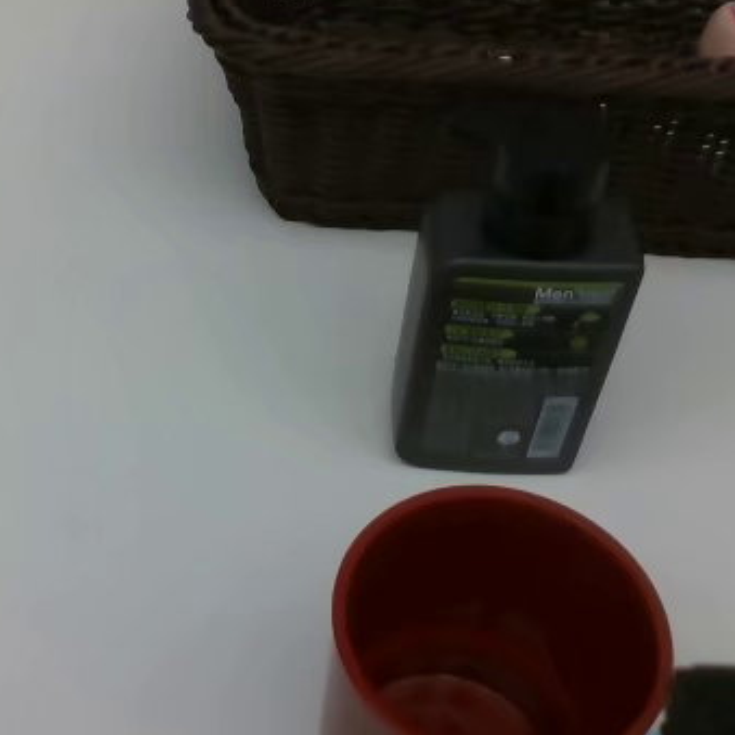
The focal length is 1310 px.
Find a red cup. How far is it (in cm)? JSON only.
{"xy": [504, 664], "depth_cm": 40.4}
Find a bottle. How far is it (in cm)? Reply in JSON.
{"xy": [527, 267], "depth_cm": 39.8}
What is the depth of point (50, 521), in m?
0.46
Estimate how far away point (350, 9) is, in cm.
63.7
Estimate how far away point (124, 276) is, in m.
0.54
